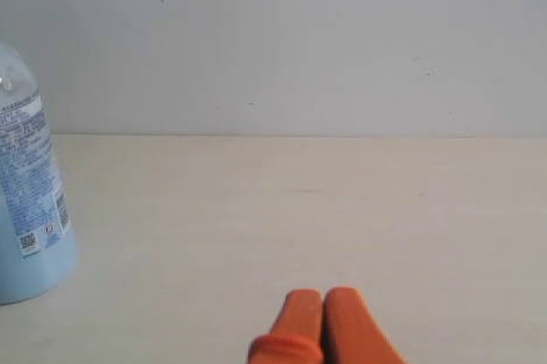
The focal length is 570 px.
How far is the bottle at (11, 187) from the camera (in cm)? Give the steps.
Physical size: about 18.7 cm
Edge pixels: (11, 49), (11, 303)
Apparent size = 303 - 49 = 254 px
Depth = focal length * physical size / apparent size = 570 * 18.7 / 254 = 42.0 cm
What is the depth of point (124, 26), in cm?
65.0
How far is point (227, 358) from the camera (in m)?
0.382
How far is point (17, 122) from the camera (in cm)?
39.0
